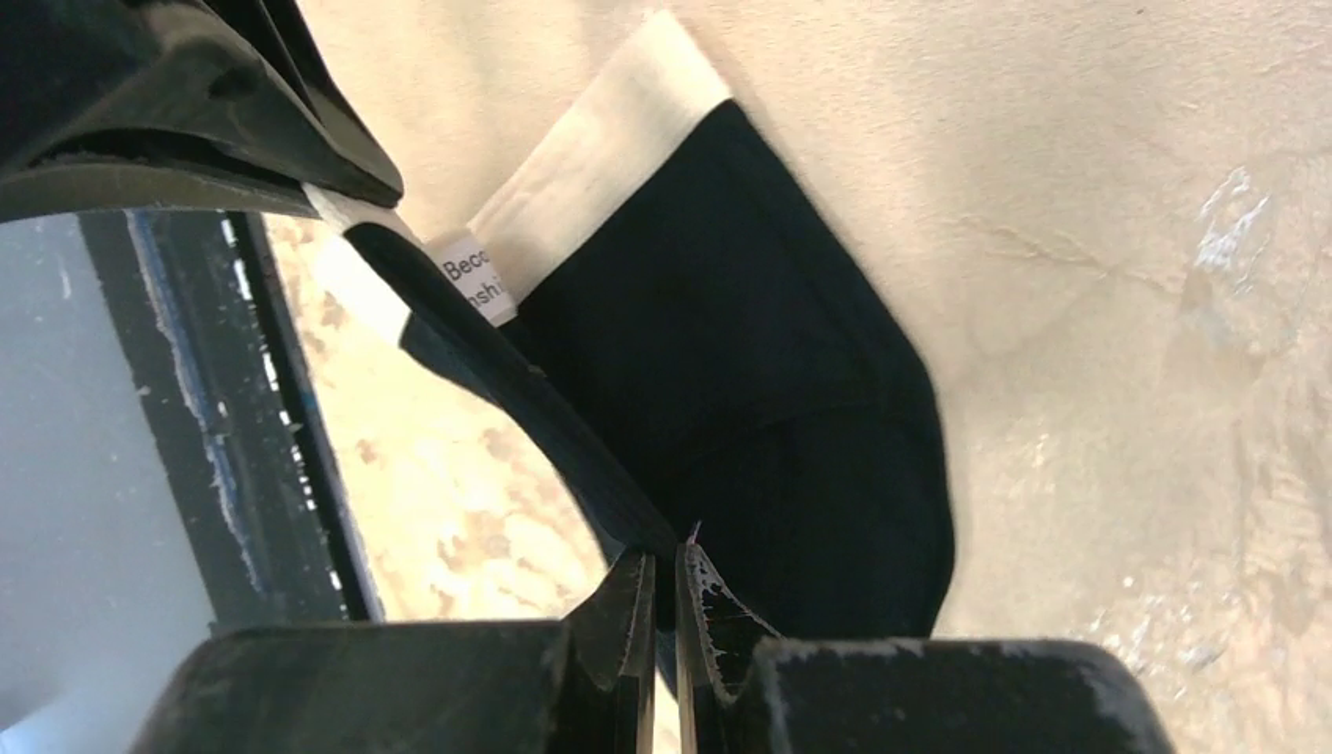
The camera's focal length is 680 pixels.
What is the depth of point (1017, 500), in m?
0.210
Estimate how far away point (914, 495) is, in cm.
22.0
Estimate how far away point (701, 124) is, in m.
0.216
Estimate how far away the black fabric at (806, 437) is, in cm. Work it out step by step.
Physical size: about 17.0 cm
Edge pixels: (615, 213), (942, 597)
Size in the image = sqrt((942 - 615)^2 + (597 - 213)^2) = 504 px
Distance = focal length * physical size / size in the image = 680 * 17.0 / 504 = 22.9 cm
